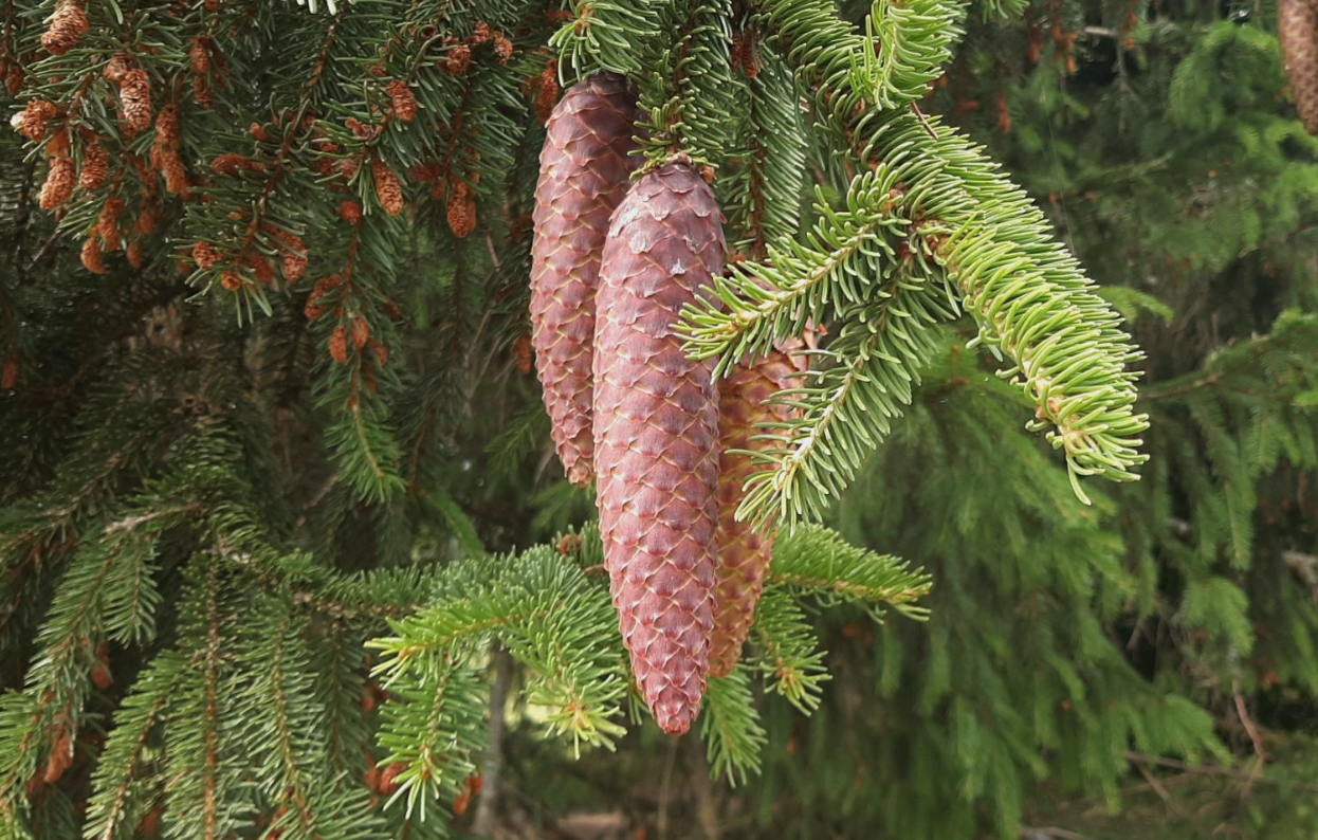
Query: From the camera, how far is the long spruce cone at [658, 437]? Round it.
Result: 9 inches.
Query: What is the true length of the long spruce cone at [658, 437], not its size in pixels? Round it.
Result: 5 inches.
Query: gripper aperture needed for the long spruce cone at [658, 437]? Round it.
Result: 1 inch.
